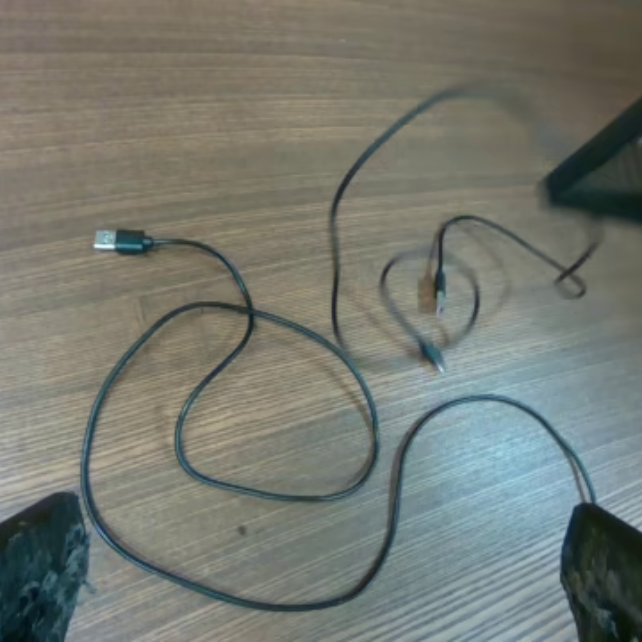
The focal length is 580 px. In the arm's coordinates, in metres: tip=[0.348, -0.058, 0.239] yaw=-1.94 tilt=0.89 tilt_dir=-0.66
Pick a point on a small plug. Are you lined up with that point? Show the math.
Small plug: at (127, 241)
Spot straight below the gripper: (170, 545)
Gap right in the picture ~ -0.048 m
Gap up in the picture ~ 0.176 m
Picture right, in the arm's axes = (cos(yaw), sin(yaw)) = (cos(-1.94), sin(-1.94)) = (-0.361, -0.933)
Picture up, in the arm's axes = (-sin(yaw), cos(yaw)) = (0.933, -0.361)
Move = gap right * picture right + gap up * picture up = -0.048 * (-0.361, -0.933) + 0.176 * (0.933, -0.361) = (0.182, -0.019) m
Goal = tip + move = (0.348, -0.058) + (0.182, -0.019) = (0.530, -0.077) m
Length of the move = sqrt(0.182**2 + (-0.019)**2) = 0.183 m
Lined up (within 0.02 m)? 0.183 >= 0.02, so no
